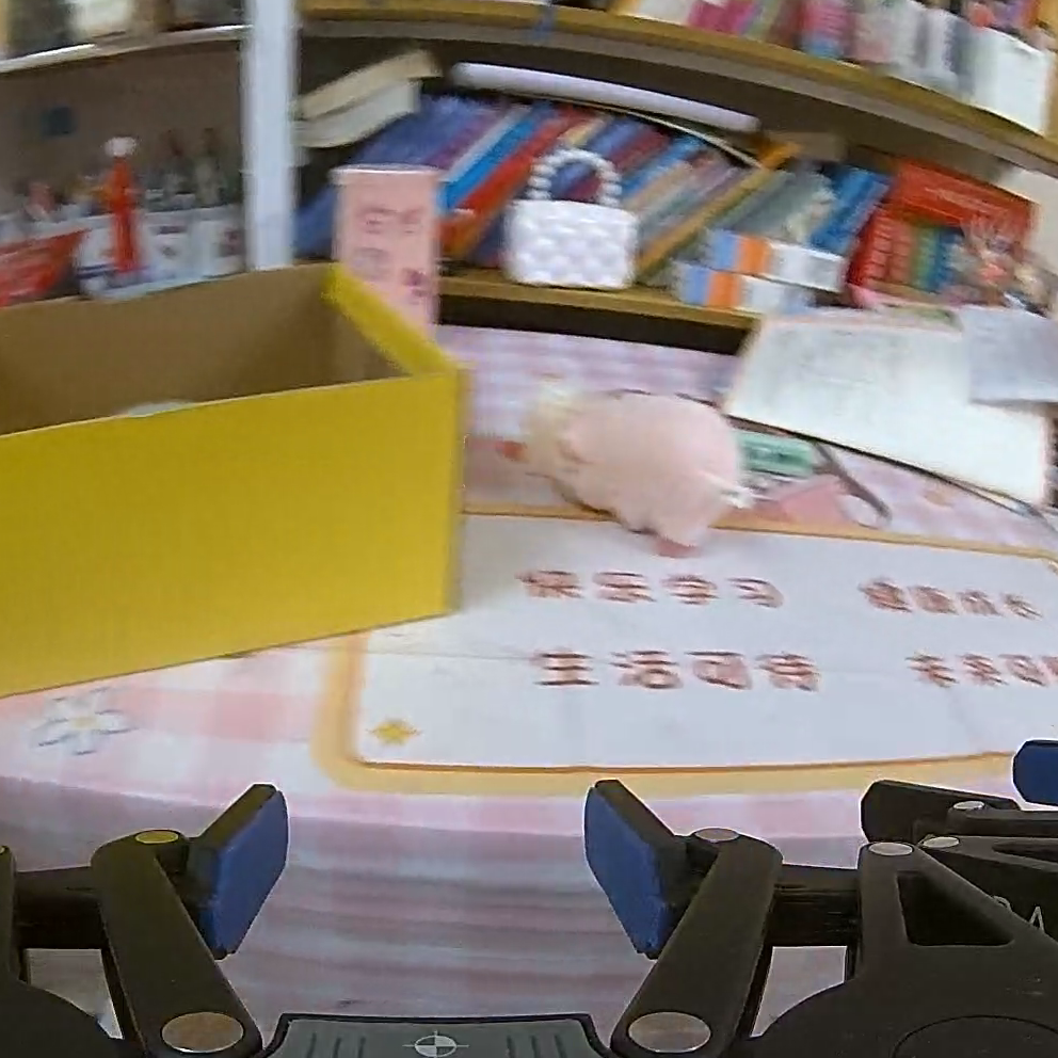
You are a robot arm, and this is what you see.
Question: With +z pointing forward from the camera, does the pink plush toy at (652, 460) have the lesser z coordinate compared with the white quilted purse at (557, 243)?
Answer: yes

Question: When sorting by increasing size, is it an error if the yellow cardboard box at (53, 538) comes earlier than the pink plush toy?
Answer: yes

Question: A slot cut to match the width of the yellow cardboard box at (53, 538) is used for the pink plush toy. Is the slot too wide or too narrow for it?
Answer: too wide

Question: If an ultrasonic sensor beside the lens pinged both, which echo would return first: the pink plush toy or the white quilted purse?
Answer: the pink plush toy

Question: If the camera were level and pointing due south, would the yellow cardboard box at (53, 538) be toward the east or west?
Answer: east

